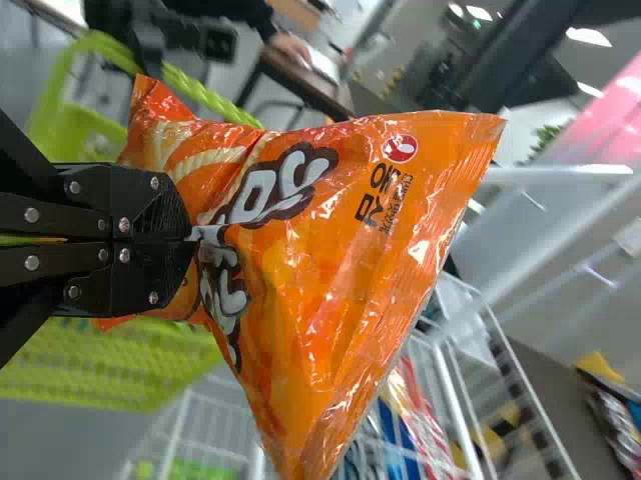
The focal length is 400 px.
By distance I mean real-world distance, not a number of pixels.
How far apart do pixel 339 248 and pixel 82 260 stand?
81 mm

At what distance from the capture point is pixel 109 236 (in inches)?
4.99

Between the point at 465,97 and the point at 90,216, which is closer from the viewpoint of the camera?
the point at 90,216

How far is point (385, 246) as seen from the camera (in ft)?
0.481

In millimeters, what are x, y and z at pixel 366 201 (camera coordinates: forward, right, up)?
(147, 15, 13)

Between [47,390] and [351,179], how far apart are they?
38.1 centimetres

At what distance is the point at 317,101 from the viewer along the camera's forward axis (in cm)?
124.7

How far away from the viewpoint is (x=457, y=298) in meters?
1.894

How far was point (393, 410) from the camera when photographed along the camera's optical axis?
42.6 cm

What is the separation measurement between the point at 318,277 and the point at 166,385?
0.339 meters

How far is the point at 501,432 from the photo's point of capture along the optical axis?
140.4cm

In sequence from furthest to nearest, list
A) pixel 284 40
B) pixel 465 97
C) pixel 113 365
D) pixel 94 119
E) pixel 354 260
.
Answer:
pixel 465 97
pixel 284 40
pixel 94 119
pixel 113 365
pixel 354 260

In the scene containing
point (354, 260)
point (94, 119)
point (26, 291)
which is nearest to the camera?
point (26, 291)

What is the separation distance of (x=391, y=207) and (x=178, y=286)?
0.092m

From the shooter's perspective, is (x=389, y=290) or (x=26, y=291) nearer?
(x=26, y=291)

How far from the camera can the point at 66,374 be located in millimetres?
355

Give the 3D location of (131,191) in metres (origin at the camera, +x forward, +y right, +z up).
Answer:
(0.133, -0.066, 0.016)

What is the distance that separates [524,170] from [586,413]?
3.410 ft

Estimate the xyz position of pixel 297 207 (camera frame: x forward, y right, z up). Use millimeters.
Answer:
(145, -10, 11)

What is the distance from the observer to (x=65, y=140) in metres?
0.498

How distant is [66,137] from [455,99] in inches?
66.62

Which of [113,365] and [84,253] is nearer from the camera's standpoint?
[84,253]

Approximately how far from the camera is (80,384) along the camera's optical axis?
0.370 metres
